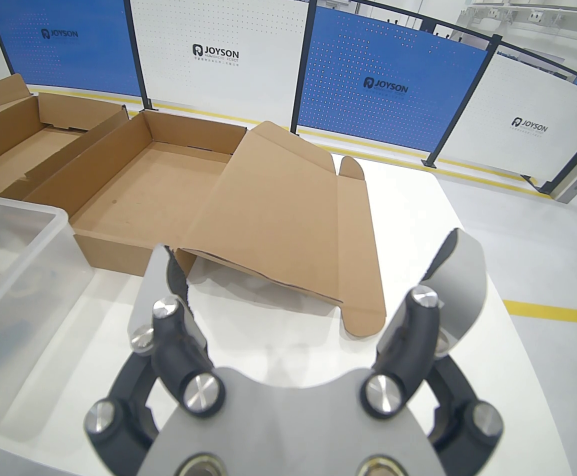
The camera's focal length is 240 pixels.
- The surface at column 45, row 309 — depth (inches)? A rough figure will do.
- The camera is 9 in from the surface at column 45, row 309.
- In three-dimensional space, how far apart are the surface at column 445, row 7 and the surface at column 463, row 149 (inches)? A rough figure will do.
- 60 in
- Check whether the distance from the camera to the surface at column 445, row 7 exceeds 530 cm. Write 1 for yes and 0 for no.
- 0
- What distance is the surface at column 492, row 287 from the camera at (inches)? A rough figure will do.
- Its depth is about 14 in.
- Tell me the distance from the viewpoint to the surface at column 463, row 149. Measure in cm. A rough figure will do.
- Maybe 223 cm.
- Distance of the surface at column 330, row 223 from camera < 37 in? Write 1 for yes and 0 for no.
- 1
